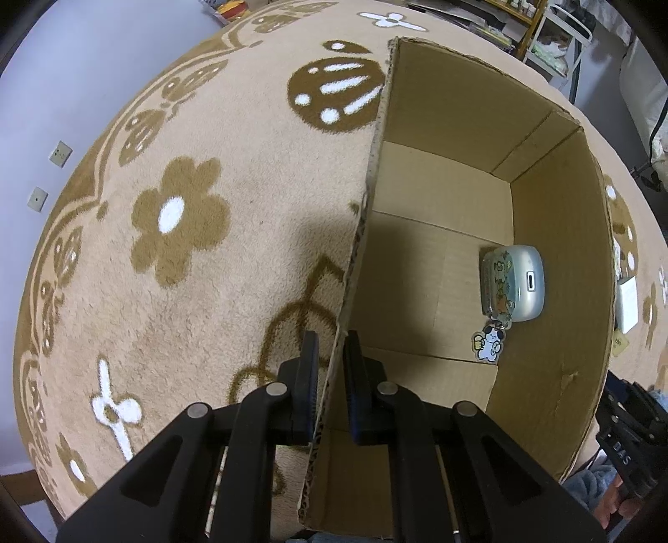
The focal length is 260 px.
> Okay, the spot at pixel x=469, y=139 versus the spot at pixel x=298, y=125: which one's closer to the camera?
the spot at pixel x=469, y=139
> Quick one: the spot at pixel x=226, y=409 or the spot at pixel x=280, y=240, which is farther out from the camera?
the spot at pixel x=280, y=240
> Depth of the spot at pixel x=232, y=412 from the viewer?
0.07 meters
